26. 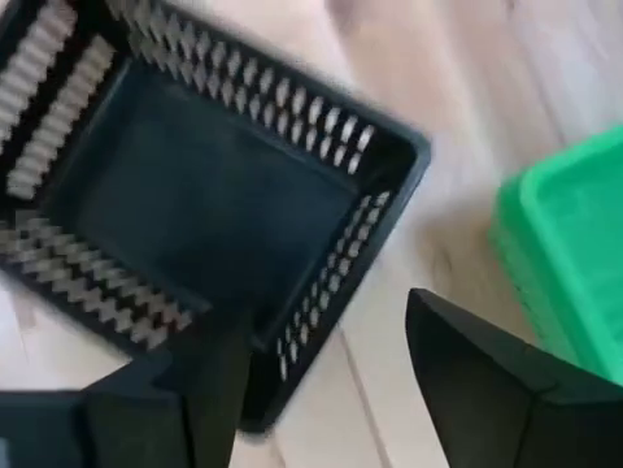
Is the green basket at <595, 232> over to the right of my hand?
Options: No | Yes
Yes
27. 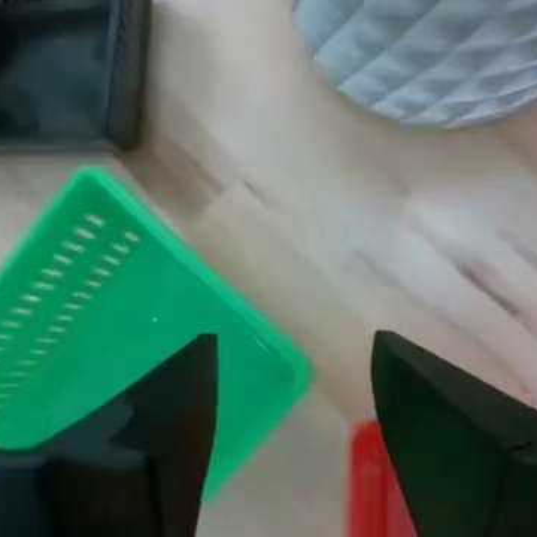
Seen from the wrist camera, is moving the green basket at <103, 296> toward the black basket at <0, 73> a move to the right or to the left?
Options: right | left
left
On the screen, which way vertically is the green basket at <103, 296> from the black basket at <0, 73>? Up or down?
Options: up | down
down
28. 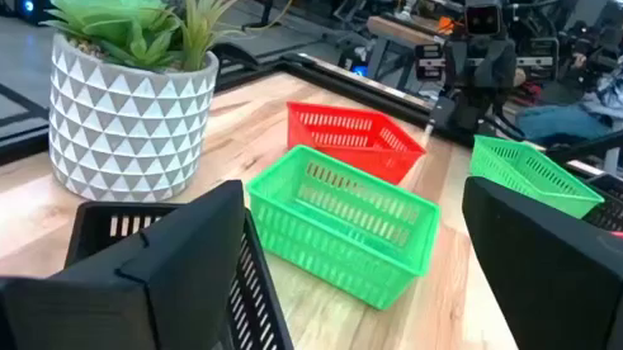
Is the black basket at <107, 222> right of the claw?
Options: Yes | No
No
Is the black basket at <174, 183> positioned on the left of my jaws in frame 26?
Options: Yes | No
Yes
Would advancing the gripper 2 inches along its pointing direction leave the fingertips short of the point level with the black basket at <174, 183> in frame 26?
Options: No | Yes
Yes
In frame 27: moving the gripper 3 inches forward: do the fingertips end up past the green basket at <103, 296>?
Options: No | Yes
No
